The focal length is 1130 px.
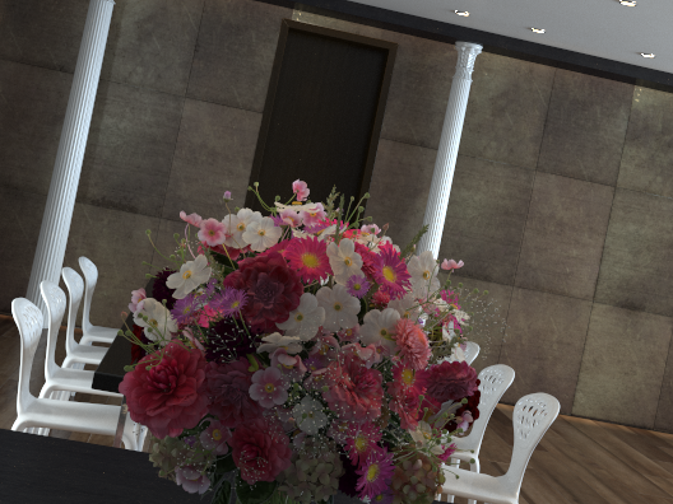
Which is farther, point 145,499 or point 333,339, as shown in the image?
point 145,499

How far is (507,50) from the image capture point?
9.05 metres

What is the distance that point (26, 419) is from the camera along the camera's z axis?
426 centimetres

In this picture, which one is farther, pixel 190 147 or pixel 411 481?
pixel 190 147

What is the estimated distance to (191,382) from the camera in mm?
1540

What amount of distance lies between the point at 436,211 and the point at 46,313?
318cm

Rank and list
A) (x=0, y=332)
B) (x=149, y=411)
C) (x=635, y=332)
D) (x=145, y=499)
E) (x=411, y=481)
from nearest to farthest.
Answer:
(x=149, y=411) < (x=411, y=481) < (x=145, y=499) < (x=0, y=332) < (x=635, y=332)

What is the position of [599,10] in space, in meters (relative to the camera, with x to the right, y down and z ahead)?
(1.73, -1.59, 7.30)

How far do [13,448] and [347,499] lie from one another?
1.93ft

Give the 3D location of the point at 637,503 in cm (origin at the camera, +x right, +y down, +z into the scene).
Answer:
(182, 151, 687)

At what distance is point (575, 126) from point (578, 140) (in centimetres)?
12

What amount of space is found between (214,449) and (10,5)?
319 inches

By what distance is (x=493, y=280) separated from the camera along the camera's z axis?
31.4 ft

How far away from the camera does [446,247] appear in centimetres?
951

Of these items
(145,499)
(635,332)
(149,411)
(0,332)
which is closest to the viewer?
(149,411)

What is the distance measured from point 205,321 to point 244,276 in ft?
0.53

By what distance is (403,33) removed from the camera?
931 centimetres

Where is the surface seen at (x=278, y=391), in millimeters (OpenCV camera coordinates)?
(-76, 184, 1515)

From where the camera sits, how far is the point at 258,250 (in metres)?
1.60

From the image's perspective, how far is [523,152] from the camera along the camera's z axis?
9526 millimetres

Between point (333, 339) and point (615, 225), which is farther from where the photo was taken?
point (615, 225)

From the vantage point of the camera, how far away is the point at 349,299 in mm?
1574

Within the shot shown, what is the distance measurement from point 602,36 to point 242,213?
696cm
